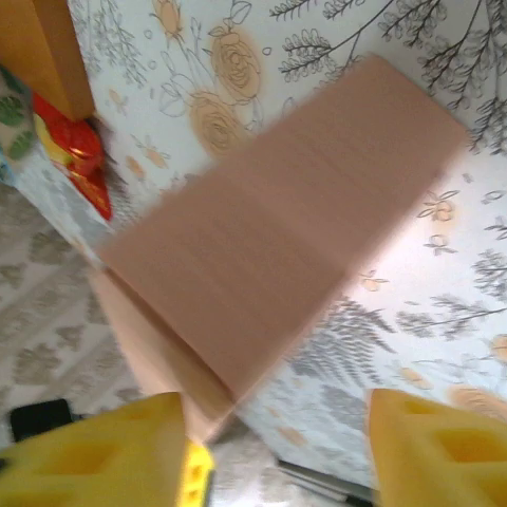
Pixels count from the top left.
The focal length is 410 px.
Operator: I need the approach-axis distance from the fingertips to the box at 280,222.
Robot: Looking down the gripper's axis, the fingertips are behind the box at 280,222 by 0.021 meters.
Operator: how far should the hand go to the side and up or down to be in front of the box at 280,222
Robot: To center the box at 280,222 on the tool axis, the gripper moves 0.001 meters to the right and 0.037 meters up.
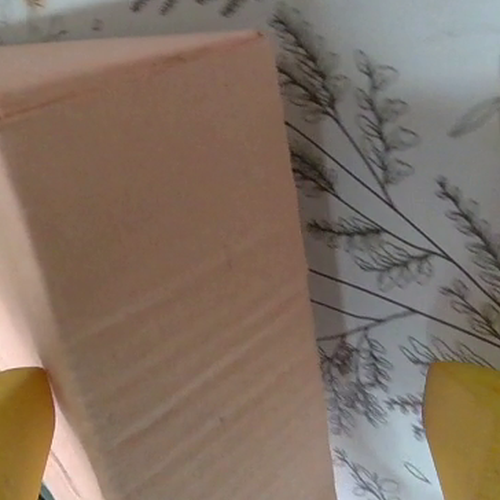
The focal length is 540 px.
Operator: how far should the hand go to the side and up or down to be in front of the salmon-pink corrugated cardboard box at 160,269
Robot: To center the salmon-pink corrugated cardboard box at 160,269 on the tool axis, the gripper moves 0.012 meters to the left and 0.026 meters up.
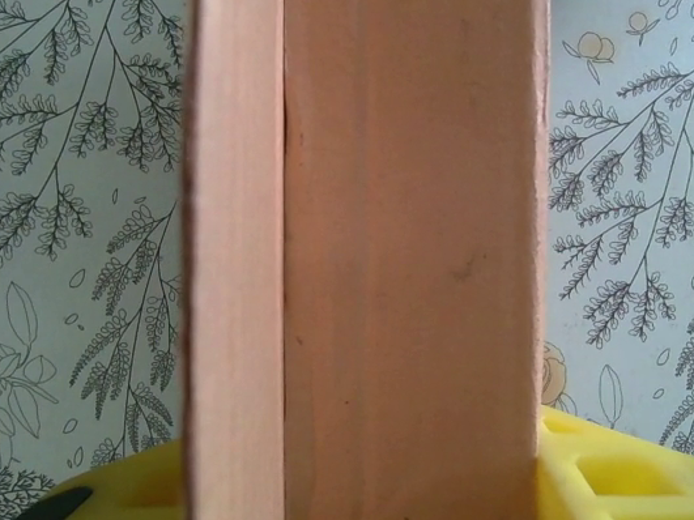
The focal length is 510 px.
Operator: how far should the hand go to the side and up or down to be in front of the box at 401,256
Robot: To center the box at 401,256 on the tool axis, the gripper moves 0.001 meters to the left and 0.041 meters up.
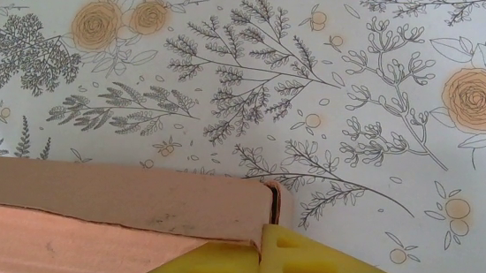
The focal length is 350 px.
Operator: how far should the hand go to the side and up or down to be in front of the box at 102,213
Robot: To center the box at 102,213 on the tool axis, the gripper moves 0.046 meters to the left and 0.002 meters up.
